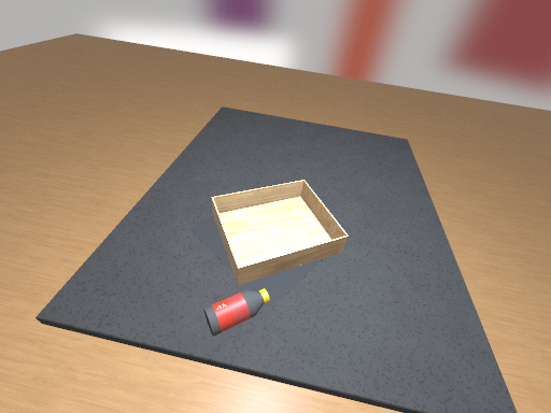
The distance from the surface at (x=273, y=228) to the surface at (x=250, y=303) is 9.9 in.
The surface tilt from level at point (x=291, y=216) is 0 degrees.
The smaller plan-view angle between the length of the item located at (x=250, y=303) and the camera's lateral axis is 29 degrees.
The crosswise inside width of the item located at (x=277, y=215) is 8.9 in.
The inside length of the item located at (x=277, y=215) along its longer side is 10.7 in.
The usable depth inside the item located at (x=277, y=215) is 2.4 in.
